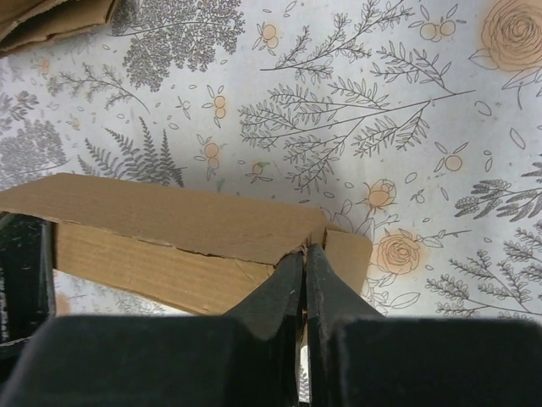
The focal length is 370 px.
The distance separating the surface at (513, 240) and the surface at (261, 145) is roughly 17 centimetres.
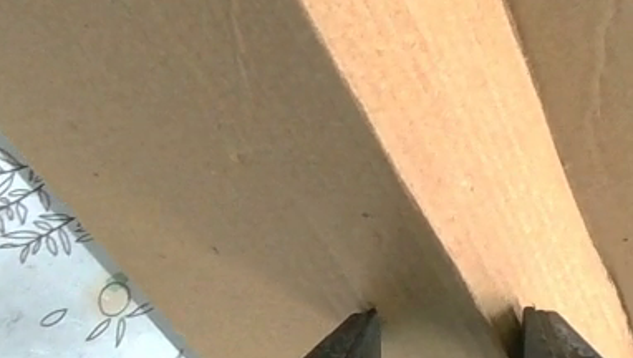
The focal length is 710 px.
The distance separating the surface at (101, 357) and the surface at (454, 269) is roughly 10 centimetres.
